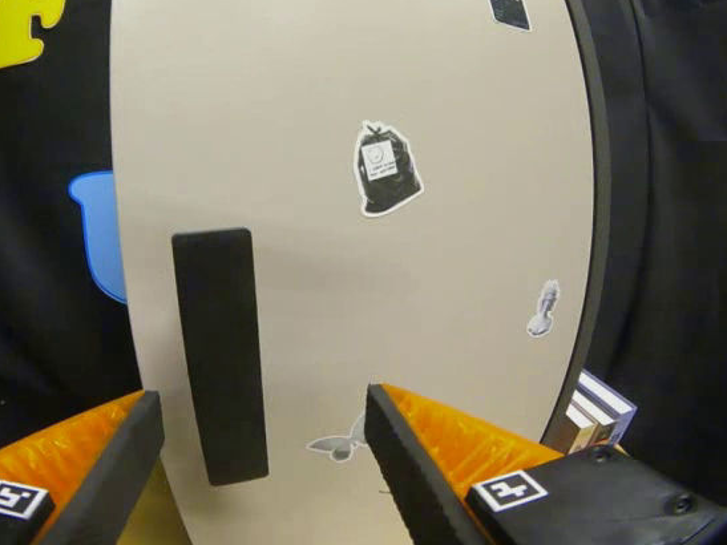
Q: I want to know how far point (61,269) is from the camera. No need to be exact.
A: 26 inches
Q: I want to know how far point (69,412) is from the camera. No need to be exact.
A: 28 inches
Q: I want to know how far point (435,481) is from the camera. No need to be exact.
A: 4 inches
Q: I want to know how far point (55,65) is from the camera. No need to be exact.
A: 22 inches
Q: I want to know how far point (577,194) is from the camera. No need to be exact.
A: 11 inches
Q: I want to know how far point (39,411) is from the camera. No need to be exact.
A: 28 inches
